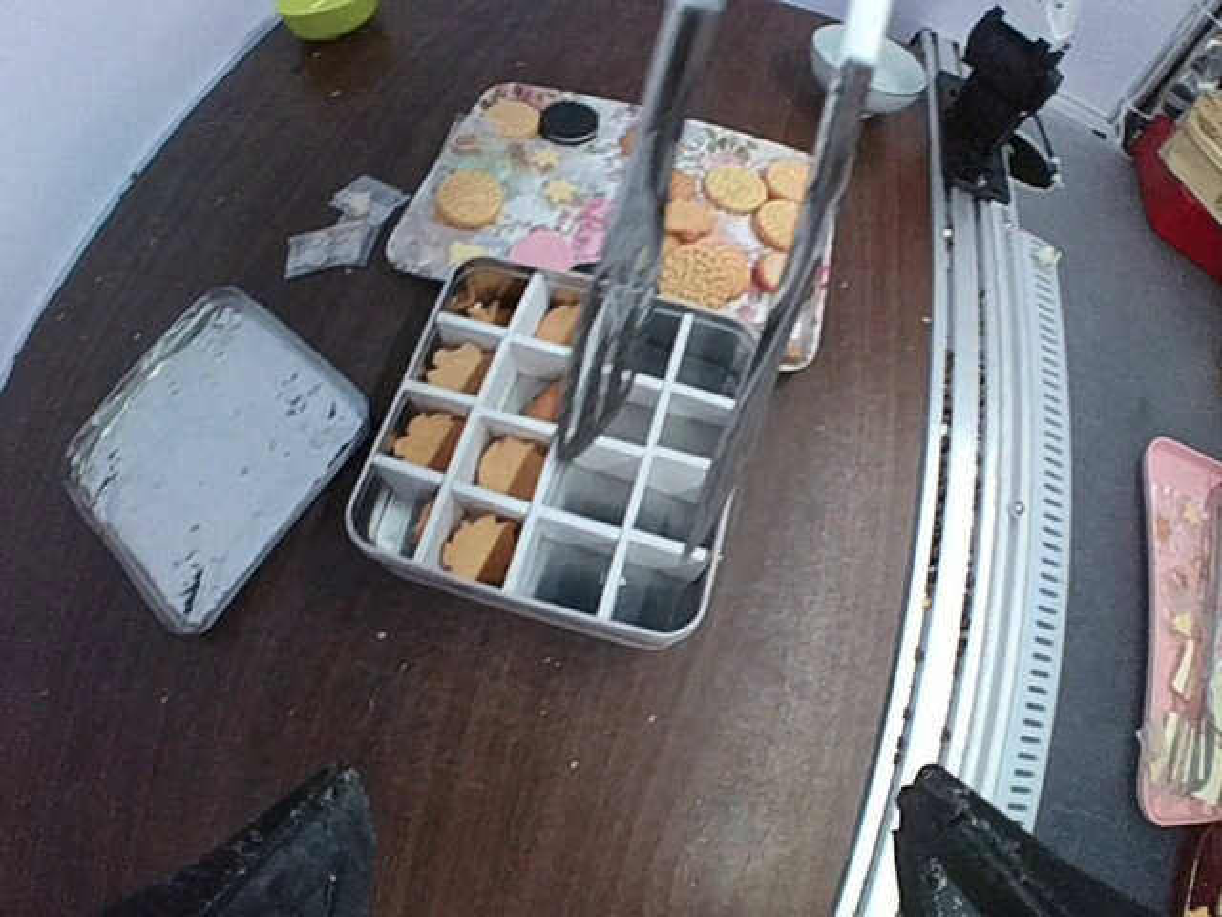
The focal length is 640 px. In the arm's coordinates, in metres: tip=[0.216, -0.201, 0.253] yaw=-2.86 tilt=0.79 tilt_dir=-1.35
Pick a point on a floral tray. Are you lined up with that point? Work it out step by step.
Floral tray: at (558, 186)
Where the gripper would land if lowered vertically: (604, 740)
Offset right in the picture ≈ -0.043 m
Offset up in the picture ≈ 0.367 m
Picture right, in the arm's axes = (cos(yaw), sin(yaw)) = (cos(-2.86), sin(-2.86)) = (-0.961, -0.278)
Picture up, in the arm's axes = (-sin(yaw), cos(yaw)) = (0.278, -0.961)
Move = offset right * picture right + offset up * picture up = -0.043 * (-0.961, -0.278) + 0.367 * (0.278, -0.961) = (0.143, -0.341) m
Target = tip + move = (0.216, -0.201) + (0.143, -0.341) = (0.359, -0.542) m
Length of the move = sqrt(0.143^2 + (-0.341)^2) = 0.370 m
Lined up (within 0.02 m)? 0.370 >= 0.02, so no
